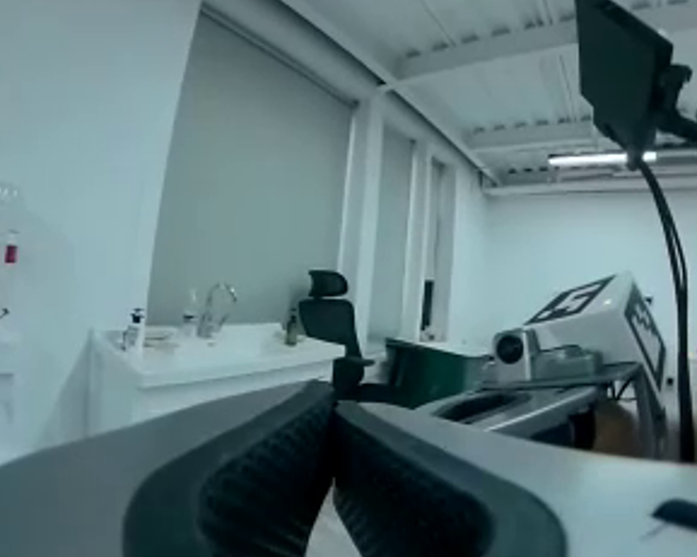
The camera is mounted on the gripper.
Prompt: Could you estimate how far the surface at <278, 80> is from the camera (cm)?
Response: The surface at <278, 80> sits about 220.0 cm away.

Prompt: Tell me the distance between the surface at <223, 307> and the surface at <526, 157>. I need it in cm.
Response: I get 450.1 cm.

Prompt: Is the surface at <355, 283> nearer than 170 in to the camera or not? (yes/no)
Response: yes

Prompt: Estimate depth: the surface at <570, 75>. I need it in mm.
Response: I'd estimate 2609 mm.

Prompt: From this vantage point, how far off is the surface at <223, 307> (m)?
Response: It's 1.720 m away.

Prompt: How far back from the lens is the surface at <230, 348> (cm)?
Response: Its depth is about 167.4 cm.

